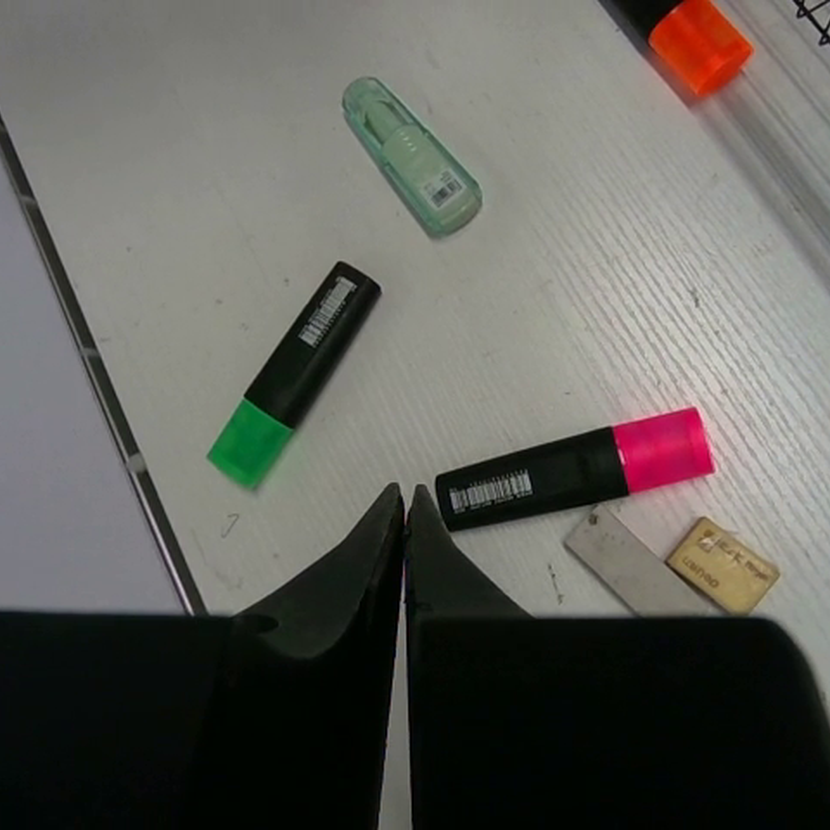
(1) How wide does the eraser measure?
Solution: Around 0.022 m, I'd say.
(2) Depth-wise, the eraser or the green-capped highlighter located at (296,370): which comes first?
Solution: The eraser, by the look of it.
(3) Longest visible extent of the eraser?
Solution: around 0.033 m
(4) distance from camera to the pink-capped highlighter located at (573,472)?
Solution: The depth is 0.257 m.
